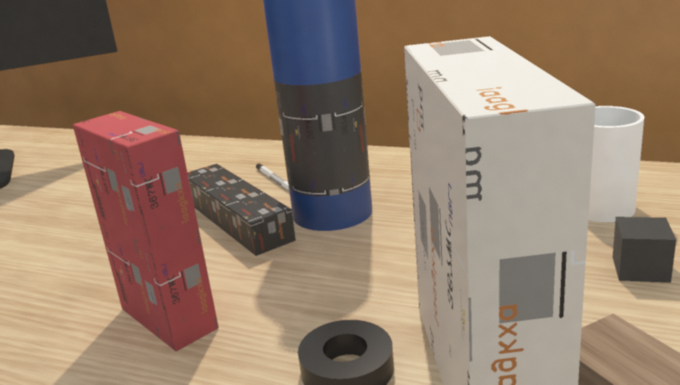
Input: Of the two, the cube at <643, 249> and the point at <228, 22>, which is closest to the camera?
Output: the cube at <643, 249>
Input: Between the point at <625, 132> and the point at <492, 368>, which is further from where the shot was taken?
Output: the point at <625, 132>
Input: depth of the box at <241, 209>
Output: 66.3 centimeters
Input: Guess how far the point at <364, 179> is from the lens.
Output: 68.4 centimeters
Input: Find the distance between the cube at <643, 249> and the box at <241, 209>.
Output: 36.8 centimeters
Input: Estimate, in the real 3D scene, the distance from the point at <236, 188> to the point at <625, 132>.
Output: 39.3 centimeters
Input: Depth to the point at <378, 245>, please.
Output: 64.6 centimeters
